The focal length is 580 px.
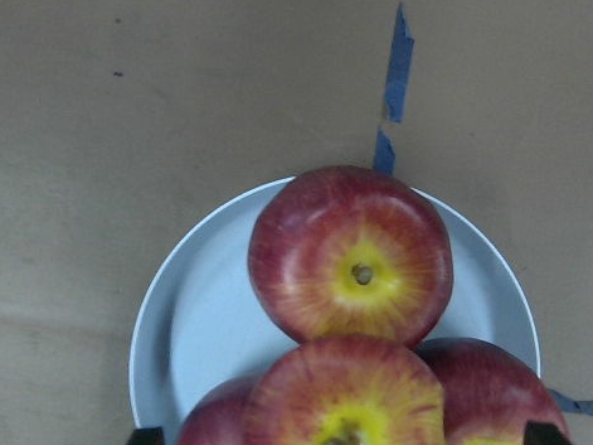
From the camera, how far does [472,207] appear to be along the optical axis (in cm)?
27.2

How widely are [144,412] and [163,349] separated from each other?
2.9 cm

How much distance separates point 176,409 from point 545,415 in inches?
6.33

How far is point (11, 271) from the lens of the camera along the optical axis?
27.6 centimetres

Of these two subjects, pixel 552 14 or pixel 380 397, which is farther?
pixel 552 14

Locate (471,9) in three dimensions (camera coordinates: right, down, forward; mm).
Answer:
(80, -97, 266)

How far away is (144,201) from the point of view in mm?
274

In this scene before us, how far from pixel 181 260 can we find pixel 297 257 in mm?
78

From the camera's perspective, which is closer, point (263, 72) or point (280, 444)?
point (280, 444)

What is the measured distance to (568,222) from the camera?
0.893 feet

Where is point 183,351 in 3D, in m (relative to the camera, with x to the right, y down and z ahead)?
(-0.053, 0.060, 0.273)

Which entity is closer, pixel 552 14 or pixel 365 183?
pixel 365 183

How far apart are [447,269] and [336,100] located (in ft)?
0.33

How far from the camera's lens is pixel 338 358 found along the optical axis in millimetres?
173

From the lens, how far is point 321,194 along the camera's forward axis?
205 millimetres

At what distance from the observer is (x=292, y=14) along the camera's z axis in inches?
10.50

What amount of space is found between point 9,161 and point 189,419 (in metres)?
0.14

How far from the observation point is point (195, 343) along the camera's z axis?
273 mm

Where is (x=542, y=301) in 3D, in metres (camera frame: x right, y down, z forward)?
(0.117, 0.038, 0.275)

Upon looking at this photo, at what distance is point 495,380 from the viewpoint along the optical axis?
217 mm

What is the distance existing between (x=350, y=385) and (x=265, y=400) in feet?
0.09

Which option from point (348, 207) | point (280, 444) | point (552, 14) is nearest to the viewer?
point (280, 444)

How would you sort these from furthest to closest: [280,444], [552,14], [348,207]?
[552,14] → [348,207] → [280,444]
